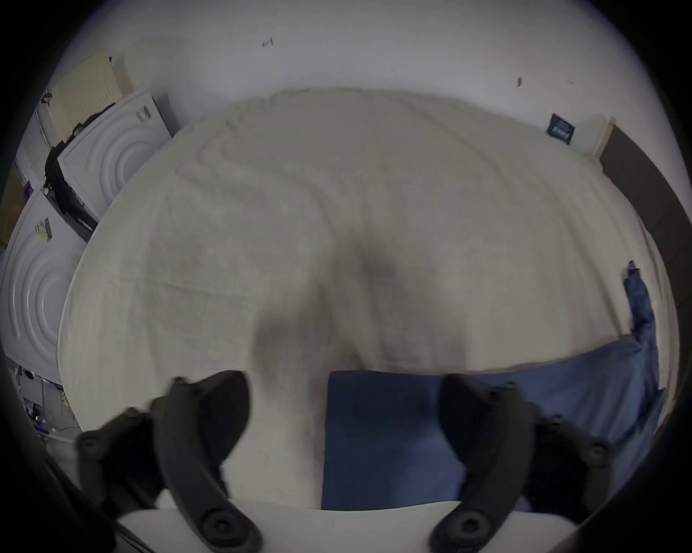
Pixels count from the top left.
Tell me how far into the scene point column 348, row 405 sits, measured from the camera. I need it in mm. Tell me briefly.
110 mm.
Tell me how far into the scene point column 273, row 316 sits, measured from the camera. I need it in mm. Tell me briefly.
141 mm.
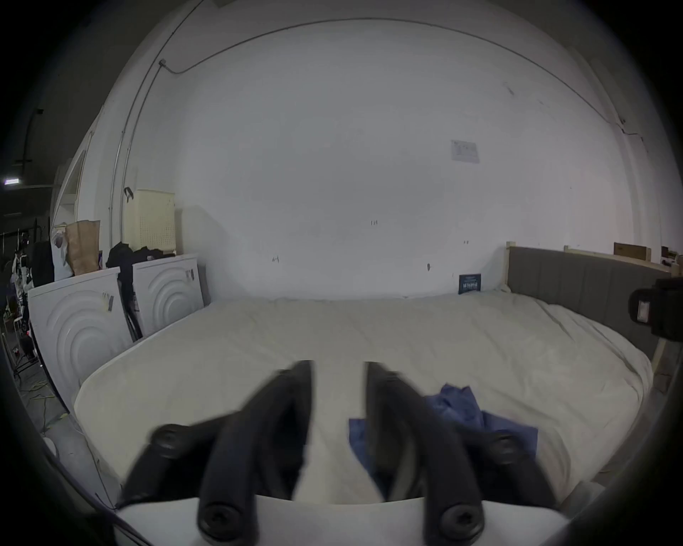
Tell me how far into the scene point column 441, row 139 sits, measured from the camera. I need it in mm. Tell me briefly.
1048 mm.
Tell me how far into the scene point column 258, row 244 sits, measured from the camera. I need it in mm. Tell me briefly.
1269 mm.
